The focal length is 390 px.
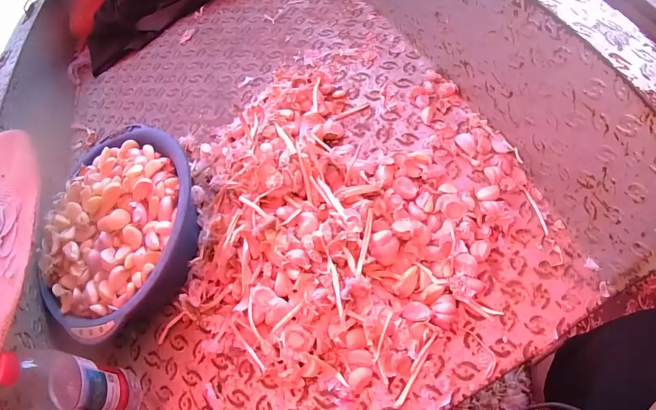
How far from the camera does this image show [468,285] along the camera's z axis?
39.6 cm

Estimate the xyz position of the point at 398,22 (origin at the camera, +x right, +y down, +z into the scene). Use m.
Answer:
(0.105, -0.322, 0.625)

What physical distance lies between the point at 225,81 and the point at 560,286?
622mm

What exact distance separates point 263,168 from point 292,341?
206 mm

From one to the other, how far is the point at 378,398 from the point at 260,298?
0.168 meters

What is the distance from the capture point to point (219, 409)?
16.11 inches

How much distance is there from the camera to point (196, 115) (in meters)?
0.641

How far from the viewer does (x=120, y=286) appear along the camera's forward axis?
41.0 centimetres

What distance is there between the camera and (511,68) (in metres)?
0.400

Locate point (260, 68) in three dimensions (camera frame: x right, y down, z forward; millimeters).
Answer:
(-128, -242, 663)

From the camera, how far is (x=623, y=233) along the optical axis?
32.3 cm

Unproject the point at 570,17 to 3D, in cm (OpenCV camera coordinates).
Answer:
(21.7, -19.6, 29.6)

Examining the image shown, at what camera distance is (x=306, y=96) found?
575 mm

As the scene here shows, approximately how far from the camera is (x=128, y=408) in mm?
413

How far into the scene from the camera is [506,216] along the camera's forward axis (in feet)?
1.392
